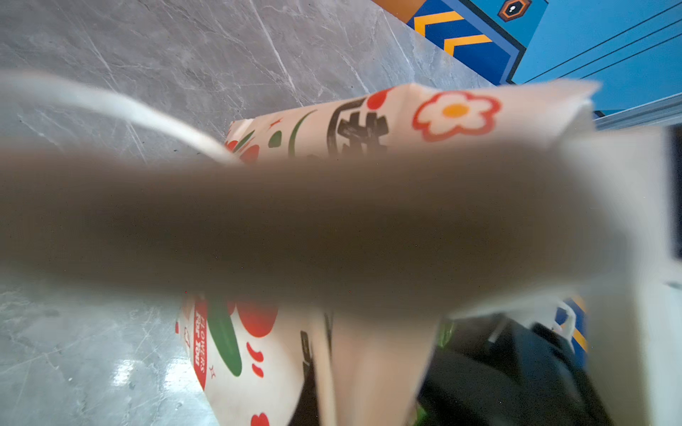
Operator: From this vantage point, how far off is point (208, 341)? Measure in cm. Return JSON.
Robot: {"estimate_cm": 15.1}
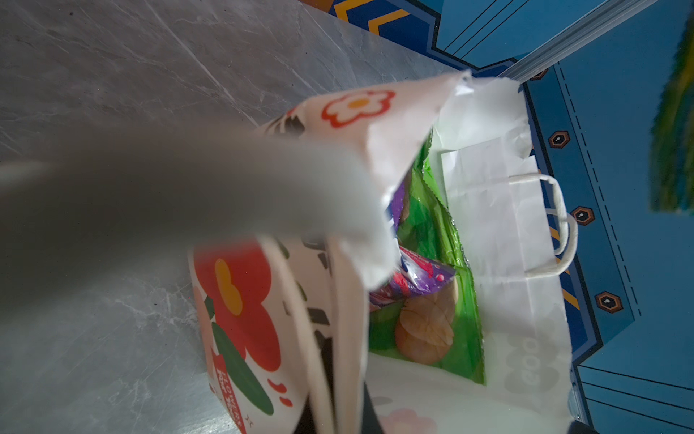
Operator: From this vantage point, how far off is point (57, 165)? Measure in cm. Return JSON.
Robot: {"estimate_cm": 24.1}
